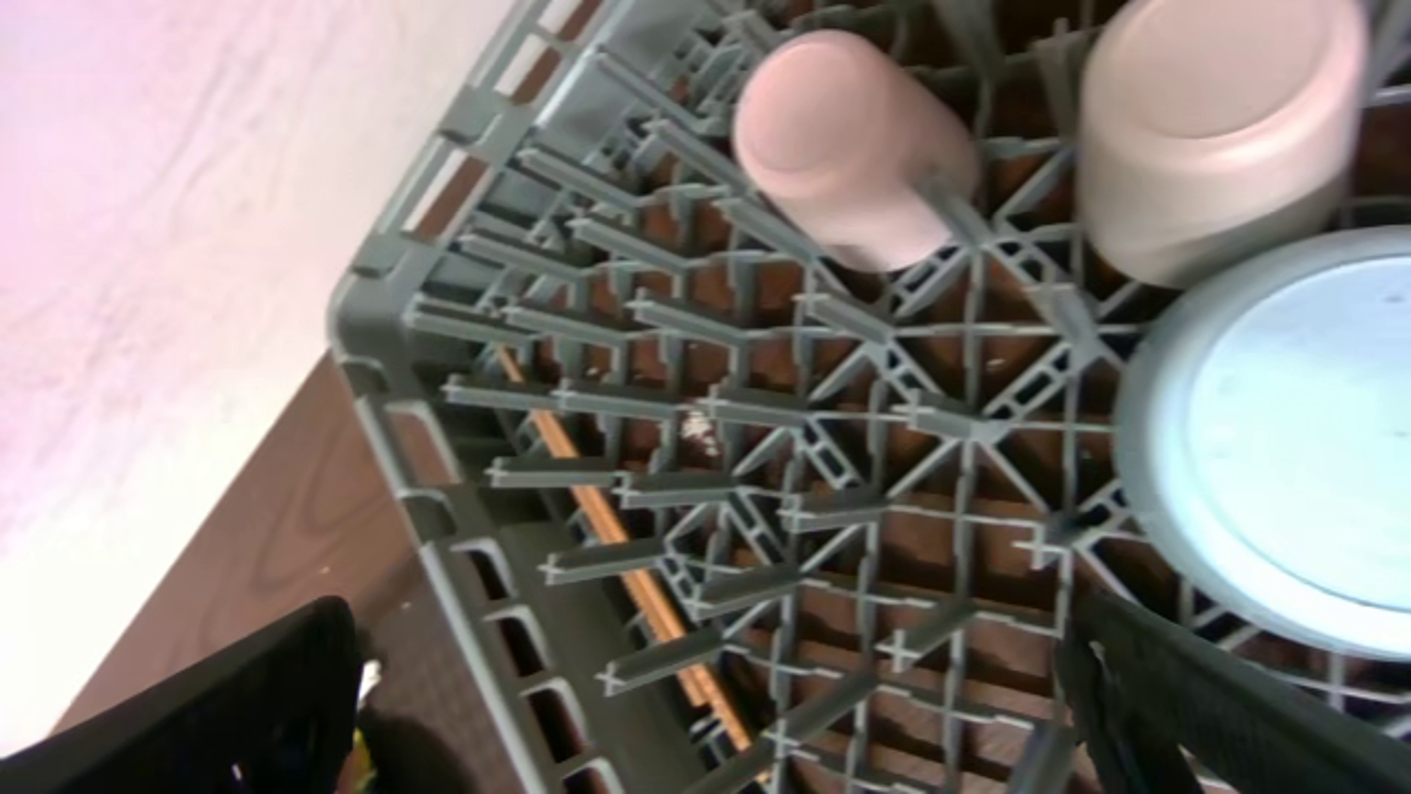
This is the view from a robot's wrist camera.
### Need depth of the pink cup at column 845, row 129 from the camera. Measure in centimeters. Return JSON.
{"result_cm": 22.9}

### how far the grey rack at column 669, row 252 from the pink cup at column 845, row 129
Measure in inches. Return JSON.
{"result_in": 6.0}

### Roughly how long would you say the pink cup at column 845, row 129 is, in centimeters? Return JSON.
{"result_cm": 9.8}

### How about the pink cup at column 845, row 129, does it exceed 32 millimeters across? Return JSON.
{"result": true}

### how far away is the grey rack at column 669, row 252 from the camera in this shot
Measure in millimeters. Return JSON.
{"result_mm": 366}

